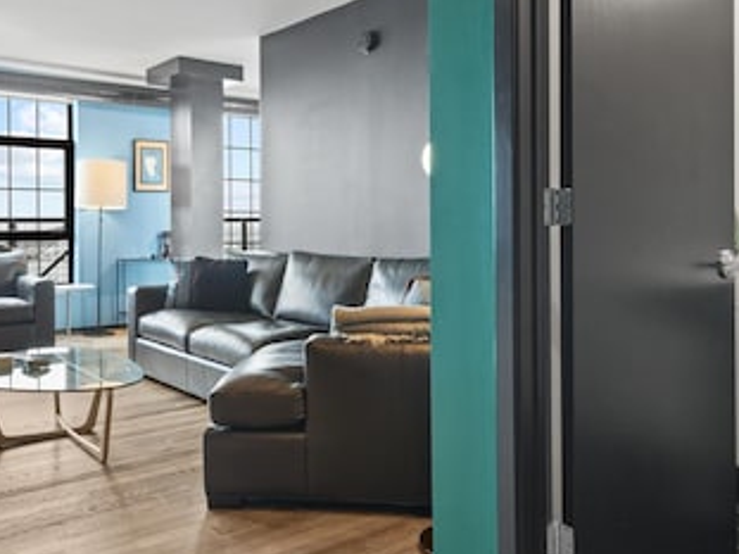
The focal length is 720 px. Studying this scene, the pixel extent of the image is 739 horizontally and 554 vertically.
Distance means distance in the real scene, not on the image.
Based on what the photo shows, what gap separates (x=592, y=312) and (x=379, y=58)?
3183 mm

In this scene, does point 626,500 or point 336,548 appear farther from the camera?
point 336,548

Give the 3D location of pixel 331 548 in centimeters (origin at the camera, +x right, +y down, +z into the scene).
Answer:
(-14, 92, 253)

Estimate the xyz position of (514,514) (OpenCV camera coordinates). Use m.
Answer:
(0.34, 0.57, 1.85)

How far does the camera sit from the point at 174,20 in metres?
4.99

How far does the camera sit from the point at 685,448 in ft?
7.42

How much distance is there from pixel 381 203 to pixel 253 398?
7.47ft

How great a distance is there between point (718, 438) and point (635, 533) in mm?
519

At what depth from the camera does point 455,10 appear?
1.91 m

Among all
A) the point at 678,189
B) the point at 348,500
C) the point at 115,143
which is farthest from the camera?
the point at 115,143

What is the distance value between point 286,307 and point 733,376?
2782 millimetres

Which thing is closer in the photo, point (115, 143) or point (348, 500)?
point (348, 500)

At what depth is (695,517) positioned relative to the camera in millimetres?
2317

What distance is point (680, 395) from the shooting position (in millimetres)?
2231

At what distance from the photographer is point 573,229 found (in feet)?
6.13

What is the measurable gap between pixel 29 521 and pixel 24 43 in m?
4.29

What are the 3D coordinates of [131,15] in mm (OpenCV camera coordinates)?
(-1688, -1855, 4790)

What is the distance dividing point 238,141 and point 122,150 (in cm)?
156

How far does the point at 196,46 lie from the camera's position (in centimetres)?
583

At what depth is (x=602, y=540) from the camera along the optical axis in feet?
6.52

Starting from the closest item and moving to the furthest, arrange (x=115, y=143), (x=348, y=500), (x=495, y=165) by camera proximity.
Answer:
1. (x=495, y=165)
2. (x=348, y=500)
3. (x=115, y=143)

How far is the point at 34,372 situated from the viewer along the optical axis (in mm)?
3317

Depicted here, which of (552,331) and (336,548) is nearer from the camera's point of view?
(552,331)
